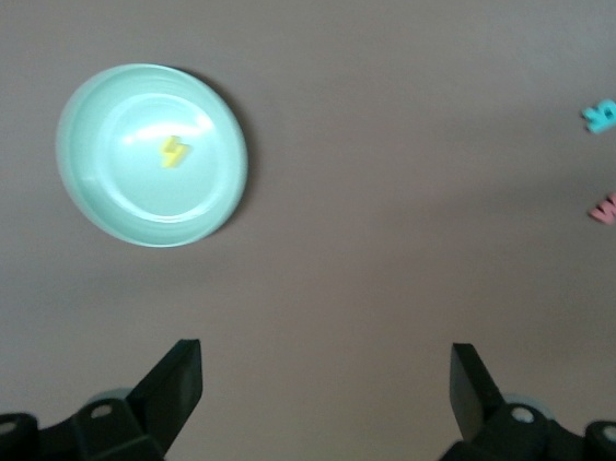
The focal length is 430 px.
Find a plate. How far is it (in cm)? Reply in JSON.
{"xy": [151, 155], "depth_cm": 47.4}
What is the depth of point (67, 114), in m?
0.47
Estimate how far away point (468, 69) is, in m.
0.46
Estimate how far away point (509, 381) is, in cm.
54.4
